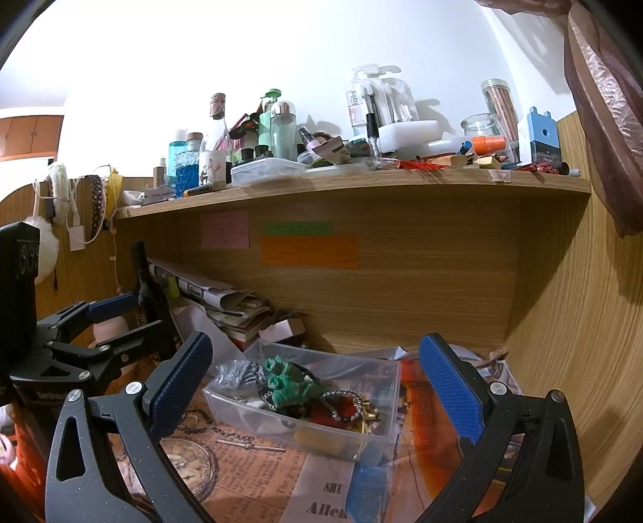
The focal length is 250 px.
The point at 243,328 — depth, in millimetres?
457 millimeters
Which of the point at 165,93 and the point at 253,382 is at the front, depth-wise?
The point at 253,382
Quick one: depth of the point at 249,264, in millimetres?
548 millimeters
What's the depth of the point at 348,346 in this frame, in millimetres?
508 millimeters
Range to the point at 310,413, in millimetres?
299 millimeters
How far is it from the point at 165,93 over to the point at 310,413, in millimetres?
934 millimeters
